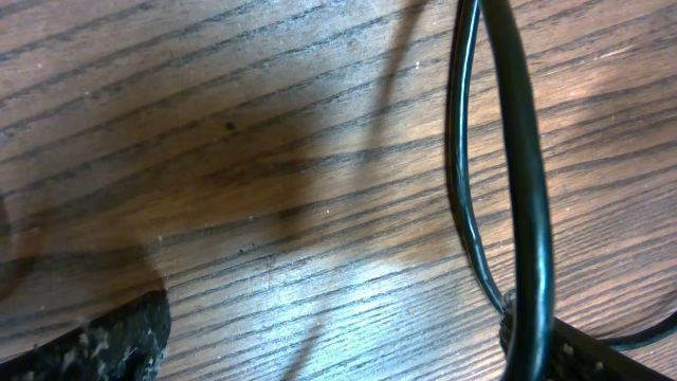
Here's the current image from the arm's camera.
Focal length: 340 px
Tell me the distance from the camera to the spot at pixel (303,44).
(1) 8.7 cm
(2) 15.5 cm
1
Tell me the distance from the camera to the spot at pixel (587,116).
(1) 24.5 cm
(2) 11.2 cm
(3) 16.5 cm
(4) 7.6 cm
2
Tell me the distance from the camera to the spot at pixel (602,124).
(1) 8.1 cm
(2) 11.4 cm
2
Tell me the distance from the camera to the spot at pixel (169,132).
(1) 8.5 cm
(2) 5.1 cm
1
Tell me the distance from the camera to the spot at pixel (249,338).
(1) 6.0 cm
(2) 10.5 cm
2
Tell me the distance from the camera to the spot at pixel (458,336).
(1) 34.9 cm
(2) 17.5 cm
(3) 12.4 cm
(4) 24.7 cm
3
Give the depth of the spot at pixel (541,49) relative to the camera.
(1) 3.6 cm
(2) 6.0 cm
(3) 17.2 cm
(4) 10.2 cm
4
how far the spot at pixel (541,49) from the spot at pixel (303,44)
(1) 7.1 cm
(2) 3.2 cm
1
